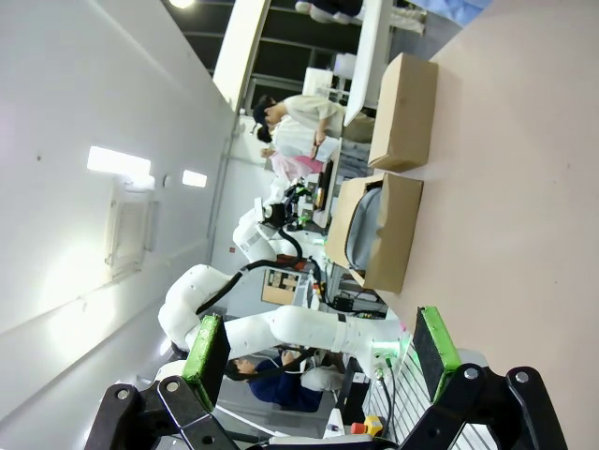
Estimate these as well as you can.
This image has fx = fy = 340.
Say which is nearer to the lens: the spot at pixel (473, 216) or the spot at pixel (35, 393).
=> the spot at pixel (473, 216)
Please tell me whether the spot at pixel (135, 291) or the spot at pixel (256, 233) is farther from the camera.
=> the spot at pixel (135, 291)
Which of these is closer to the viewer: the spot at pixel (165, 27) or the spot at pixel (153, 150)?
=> the spot at pixel (165, 27)
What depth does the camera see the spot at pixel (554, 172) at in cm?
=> about 28 centimeters
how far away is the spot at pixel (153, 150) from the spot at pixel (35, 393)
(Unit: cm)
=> about 244 centimeters
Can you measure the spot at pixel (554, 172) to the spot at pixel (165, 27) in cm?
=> about 337 centimeters
